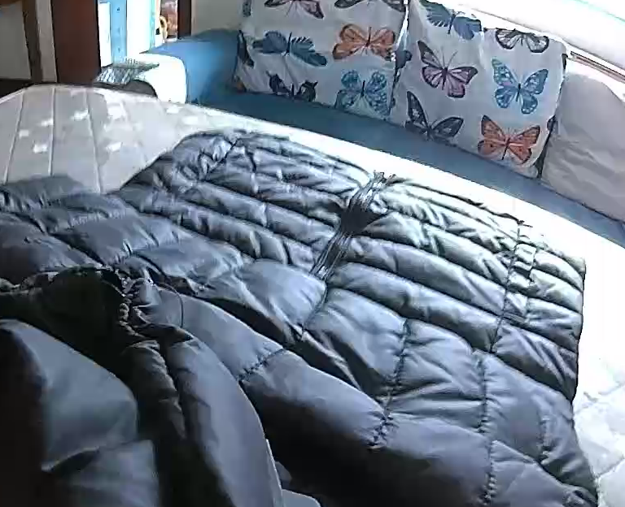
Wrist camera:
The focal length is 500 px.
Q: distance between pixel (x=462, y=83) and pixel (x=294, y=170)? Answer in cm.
It's about 151.6 cm.
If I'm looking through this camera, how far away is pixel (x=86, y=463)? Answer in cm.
It's roughly 7.5 cm from the lens.
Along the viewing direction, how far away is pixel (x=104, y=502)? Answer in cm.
Estimated at 7.0 cm.
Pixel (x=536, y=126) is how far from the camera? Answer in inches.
Its depth is about 68.2 in.
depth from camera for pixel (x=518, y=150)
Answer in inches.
Around 70.5 in.
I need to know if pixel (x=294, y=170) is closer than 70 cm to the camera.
Yes.
